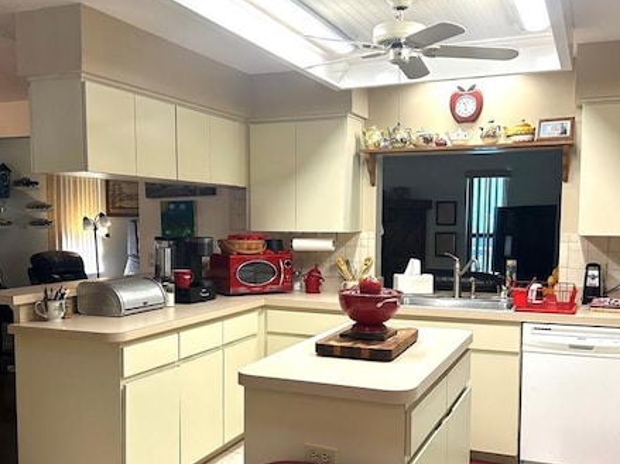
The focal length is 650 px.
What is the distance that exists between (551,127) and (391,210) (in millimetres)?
1233

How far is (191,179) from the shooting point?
4097 millimetres

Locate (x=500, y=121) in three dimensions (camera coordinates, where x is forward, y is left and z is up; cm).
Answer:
(435, -126, 73)

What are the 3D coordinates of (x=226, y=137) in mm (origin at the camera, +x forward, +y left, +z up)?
(4491, 574, 647)

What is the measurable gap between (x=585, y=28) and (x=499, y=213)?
50.5 inches

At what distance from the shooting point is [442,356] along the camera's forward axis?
239cm

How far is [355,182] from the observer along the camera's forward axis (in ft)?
15.3

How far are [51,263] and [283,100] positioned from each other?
2857 mm

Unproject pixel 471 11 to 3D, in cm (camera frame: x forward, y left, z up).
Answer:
(305, -74, 101)

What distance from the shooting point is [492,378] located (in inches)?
147

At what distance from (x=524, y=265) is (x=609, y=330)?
898 millimetres

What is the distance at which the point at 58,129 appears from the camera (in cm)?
324

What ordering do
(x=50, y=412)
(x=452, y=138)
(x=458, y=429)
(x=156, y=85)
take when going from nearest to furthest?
1. (x=458, y=429)
2. (x=50, y=412)
3. (x=156, y=85)
4. (x=452, y=138)

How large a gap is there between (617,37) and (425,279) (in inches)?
71.4

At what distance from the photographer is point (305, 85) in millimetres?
4599

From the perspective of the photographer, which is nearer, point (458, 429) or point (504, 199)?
point (458, 429)

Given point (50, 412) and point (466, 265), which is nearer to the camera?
point (50, 412)

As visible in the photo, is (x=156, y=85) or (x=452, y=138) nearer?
(x=156, y=85)

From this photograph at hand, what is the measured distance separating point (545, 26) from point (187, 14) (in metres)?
1.74

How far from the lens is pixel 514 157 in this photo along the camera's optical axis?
14.2 ft

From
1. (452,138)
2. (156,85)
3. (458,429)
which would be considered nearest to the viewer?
(458,429)

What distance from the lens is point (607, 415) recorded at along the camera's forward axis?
11.4ft

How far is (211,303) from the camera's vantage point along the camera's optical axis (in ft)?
12.9
